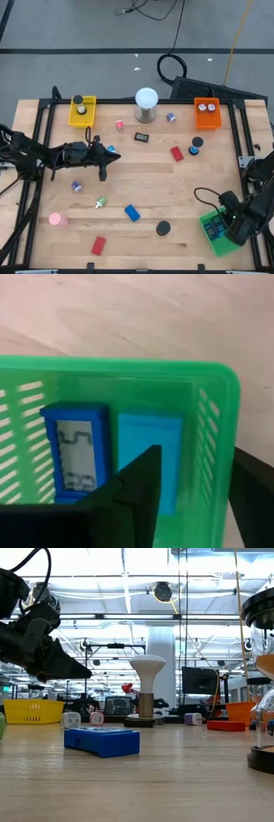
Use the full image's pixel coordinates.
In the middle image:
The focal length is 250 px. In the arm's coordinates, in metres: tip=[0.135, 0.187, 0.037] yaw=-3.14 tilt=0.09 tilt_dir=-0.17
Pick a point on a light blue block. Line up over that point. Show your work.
Light blue block: at (154, 438)
Spot straight below the gripper: (192, 423)
Offset right in the image ~ -0.019 m
Offset up in the image ~ -0.002 m
Image right, in the arm's axes = (cos(yaw), sin(yaw)) = (cos(-3.14), sin(-3.14)) = (-1.000, -0.002)
Image up, in the arm's axes = (-sin(yaw), cos(yaw)) = (0.002, -1.000)
Move = offset right * image right + offset up * image up = -0.019 * (-1.000, -0.002) + (-0.002) * (0.002, -1.000) = (0.019, 0.002) m
Goal = tip + move = (0.135, 0.187) + (0.019, 0.002) = (0.154, 0.189) m
Distance to move = sqrt(0.019**2 + 0.002**2) = 0.019 m
Lined up before moving (within 0.02 m)? 0.019 < 0.02, so yes
